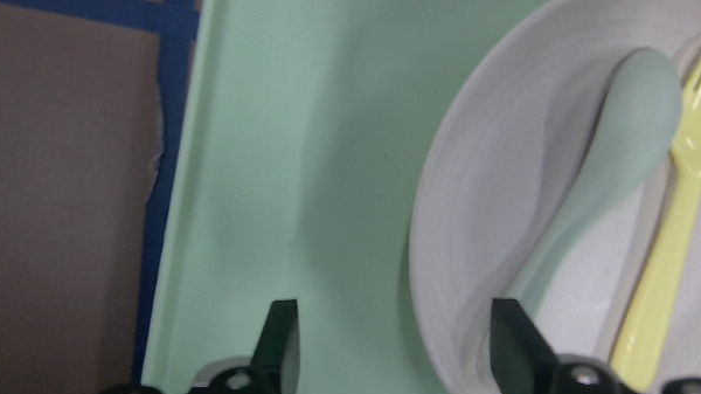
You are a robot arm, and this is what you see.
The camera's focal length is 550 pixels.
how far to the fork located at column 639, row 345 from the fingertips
145 mm
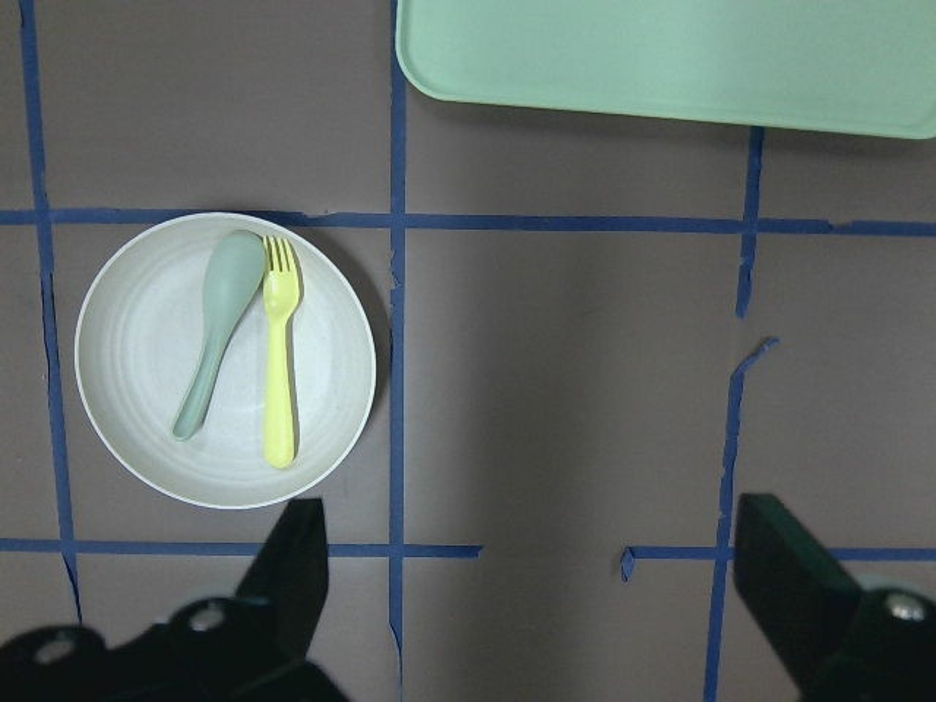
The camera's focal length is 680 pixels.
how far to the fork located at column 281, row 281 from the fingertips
338 mm
